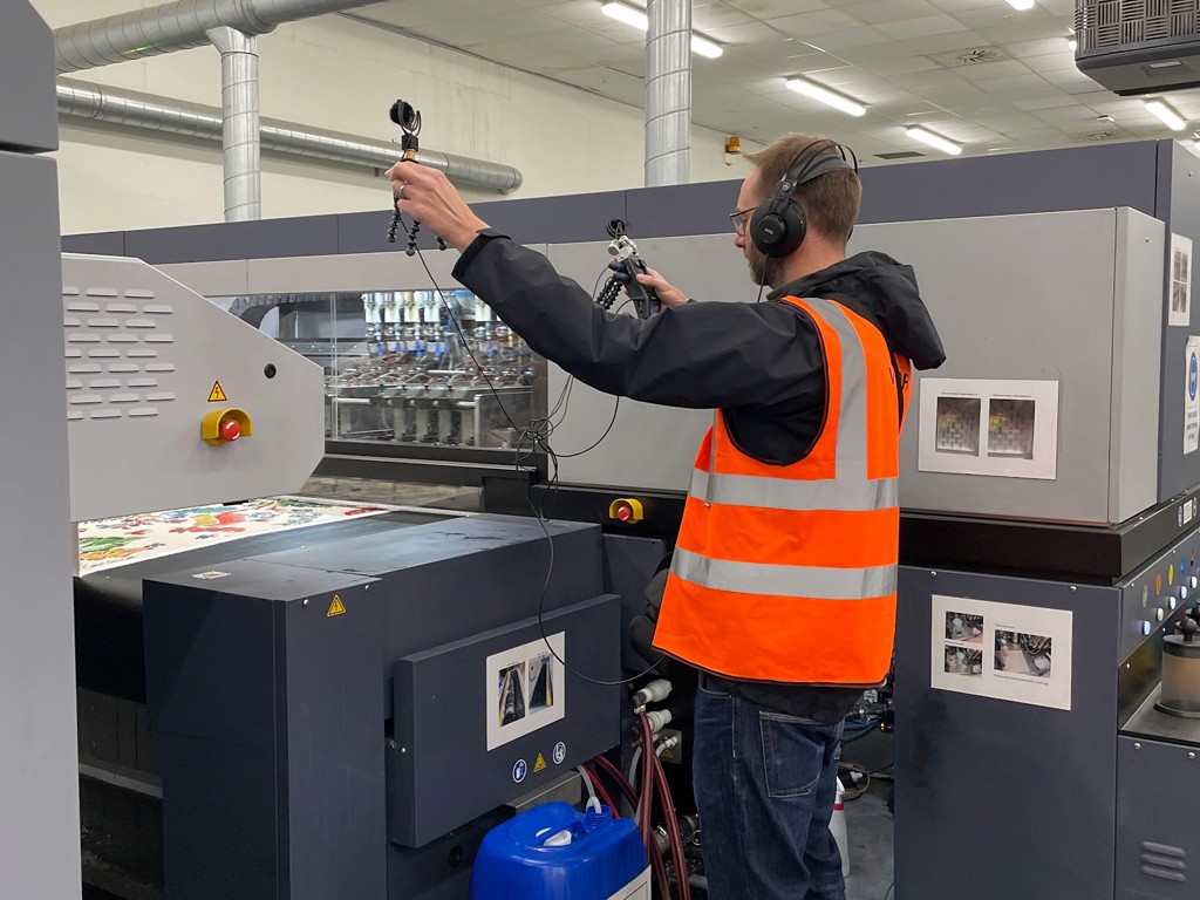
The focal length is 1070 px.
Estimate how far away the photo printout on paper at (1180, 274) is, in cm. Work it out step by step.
Opposite edges: (1182, 236), (1178, 327)
True size: about 18.5 cm
Size in pixels = sqrt((1182 - 1178)^2 + (327 - 236)^2) = 91 px
Depth = focal length * true size / size in pixels = 1070 * 18.5 / 91 = 217.5 cm
